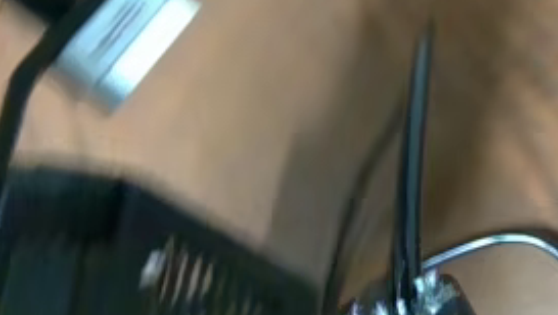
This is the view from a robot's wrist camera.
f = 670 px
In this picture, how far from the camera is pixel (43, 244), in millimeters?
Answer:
188
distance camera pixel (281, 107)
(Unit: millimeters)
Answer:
332
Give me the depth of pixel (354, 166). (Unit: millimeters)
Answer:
283
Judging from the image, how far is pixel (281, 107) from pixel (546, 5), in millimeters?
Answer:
144
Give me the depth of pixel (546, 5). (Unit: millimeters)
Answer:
230
